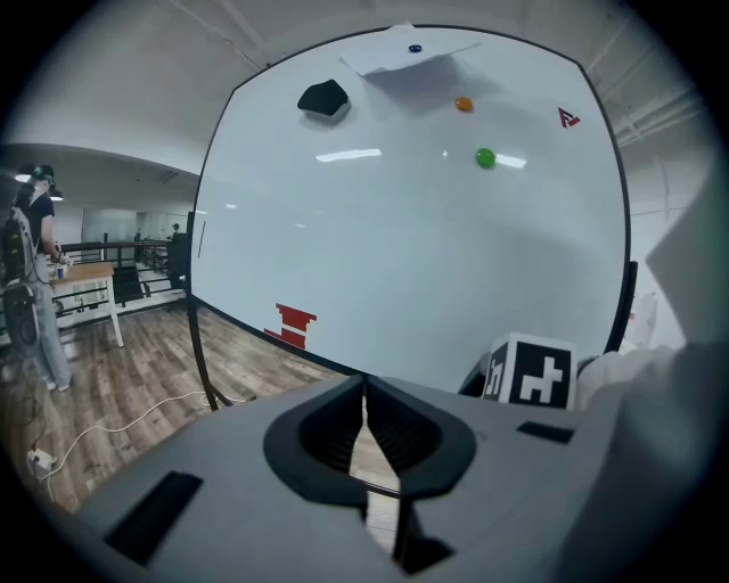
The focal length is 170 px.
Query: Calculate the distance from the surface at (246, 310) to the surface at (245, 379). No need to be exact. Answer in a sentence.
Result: They're about 1300 mm apart.
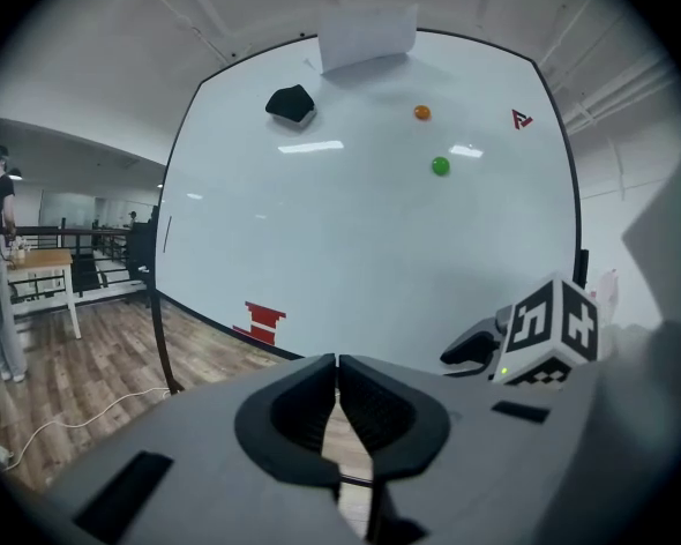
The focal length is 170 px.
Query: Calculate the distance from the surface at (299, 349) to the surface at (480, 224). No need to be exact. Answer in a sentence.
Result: They're about 411 mm apart.
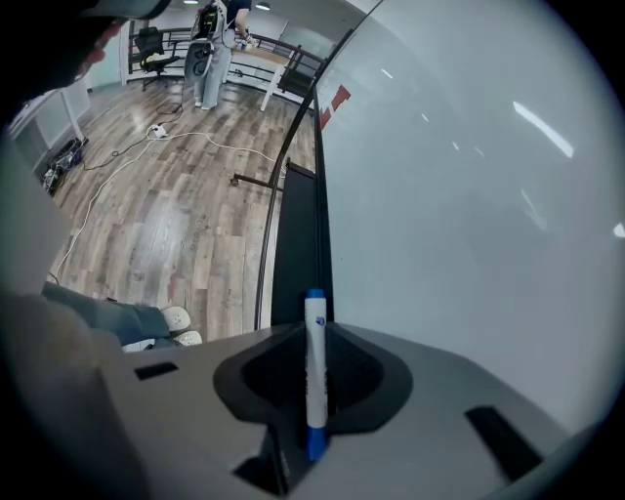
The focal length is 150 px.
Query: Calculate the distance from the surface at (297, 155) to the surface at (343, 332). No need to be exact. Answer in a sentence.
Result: They're about 1986 mm apart.
